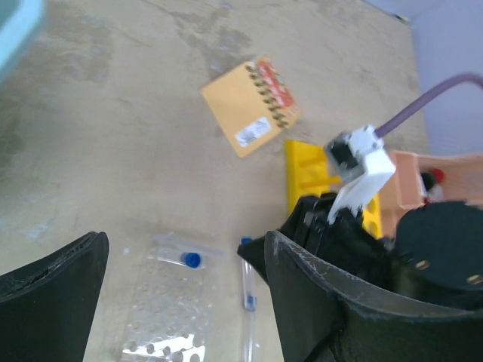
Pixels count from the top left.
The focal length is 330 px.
What is the lateral distance, with direction, from the gripper tips to the tan spiral notebook? No need to be exact. Right by 3 in.
In the direction the gripper is pointing, how far off is the tan spiral notebook? No need to be exact. 11 in.
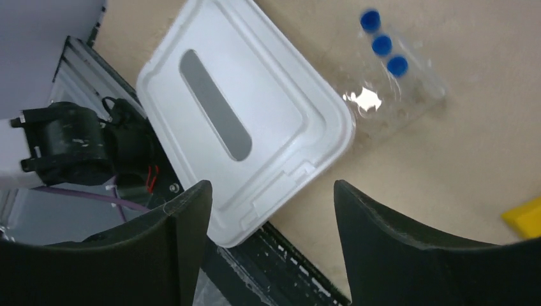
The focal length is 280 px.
What is the lateral distance, with direction, from the gripper tips to the lid at 251,118? No need to be exact. Left by 1 in.
In the direction the gripper is pointing, how far off is the lid at 251,118? No need to be exact. 6 in.
